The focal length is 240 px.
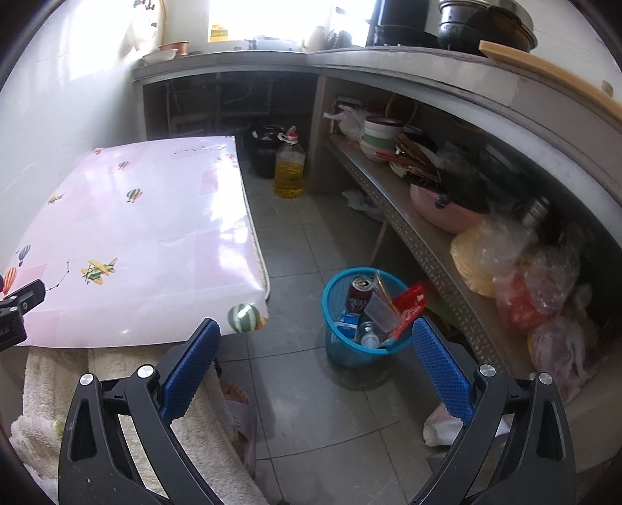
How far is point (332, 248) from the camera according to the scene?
3.382ft

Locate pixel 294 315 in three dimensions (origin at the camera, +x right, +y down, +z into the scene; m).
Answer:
(-0.079, 0.197, 0.769)

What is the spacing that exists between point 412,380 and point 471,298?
37.2 centimetres

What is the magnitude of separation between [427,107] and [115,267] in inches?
53.02

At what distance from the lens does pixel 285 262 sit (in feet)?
3.078

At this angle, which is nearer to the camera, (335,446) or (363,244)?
(335,446)

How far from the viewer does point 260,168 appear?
1367mm

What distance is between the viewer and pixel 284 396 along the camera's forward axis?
57.3cm

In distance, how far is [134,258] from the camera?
24.1 centimetres

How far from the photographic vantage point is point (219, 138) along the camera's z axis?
0.577m

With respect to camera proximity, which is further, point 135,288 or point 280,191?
point 280,191

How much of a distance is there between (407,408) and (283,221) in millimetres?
936

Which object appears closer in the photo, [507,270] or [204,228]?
[204,228]

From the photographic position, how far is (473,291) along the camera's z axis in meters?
0.433

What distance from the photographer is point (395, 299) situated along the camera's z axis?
642 mm

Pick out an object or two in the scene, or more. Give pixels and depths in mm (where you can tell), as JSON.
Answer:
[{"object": "blue mesh basket", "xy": [342, 346]}, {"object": "desk", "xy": [148, 233], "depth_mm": 277}, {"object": "clear bottle", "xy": [368, 337]}, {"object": "tiled floor", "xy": [307, 408], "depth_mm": 556}, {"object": "dark red drink can", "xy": [360, 293], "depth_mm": 615}, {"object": "small blue-and-white carton", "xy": [348, 321], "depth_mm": 576}]

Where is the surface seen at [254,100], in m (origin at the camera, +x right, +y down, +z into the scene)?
(-0.417, -1.013, 1.281)

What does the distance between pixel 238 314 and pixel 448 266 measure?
1.494 feet
